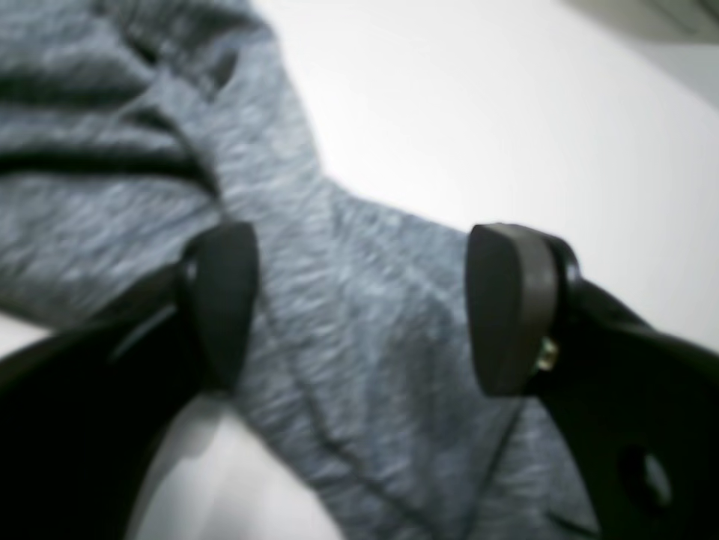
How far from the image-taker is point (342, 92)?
188 millimetres

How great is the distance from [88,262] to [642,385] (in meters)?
0.137

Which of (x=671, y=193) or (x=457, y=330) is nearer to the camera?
(x=457, y=330)

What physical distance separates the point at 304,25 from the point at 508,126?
12.0 cm

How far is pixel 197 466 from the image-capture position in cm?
13.2

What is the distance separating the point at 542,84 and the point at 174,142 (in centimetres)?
22.0

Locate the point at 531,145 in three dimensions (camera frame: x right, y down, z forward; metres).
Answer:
(0.099, -0.071, 0.232)

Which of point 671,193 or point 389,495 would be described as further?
point 671,193

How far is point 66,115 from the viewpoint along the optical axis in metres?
0.129

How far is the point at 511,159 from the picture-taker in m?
0.223

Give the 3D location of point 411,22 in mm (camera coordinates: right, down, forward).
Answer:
(28, -131, 216)

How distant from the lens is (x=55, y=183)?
12.5 cm

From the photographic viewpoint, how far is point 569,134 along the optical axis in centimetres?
24.9

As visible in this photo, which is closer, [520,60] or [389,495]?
[389,495]

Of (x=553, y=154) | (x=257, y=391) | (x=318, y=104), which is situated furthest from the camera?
(x=553, y=154)

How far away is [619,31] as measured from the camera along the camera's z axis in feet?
0.995

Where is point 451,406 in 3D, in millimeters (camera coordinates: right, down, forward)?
(36, 52, 156)

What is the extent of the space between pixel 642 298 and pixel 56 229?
0.292 meters

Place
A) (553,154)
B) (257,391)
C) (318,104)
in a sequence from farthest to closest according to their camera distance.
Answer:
(553,154) → (318,104) → (257,391)

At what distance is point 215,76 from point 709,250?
0.342m

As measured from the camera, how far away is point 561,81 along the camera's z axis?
0.847 feet

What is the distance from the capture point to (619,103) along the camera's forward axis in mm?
281

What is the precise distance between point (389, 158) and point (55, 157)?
126 millimetres
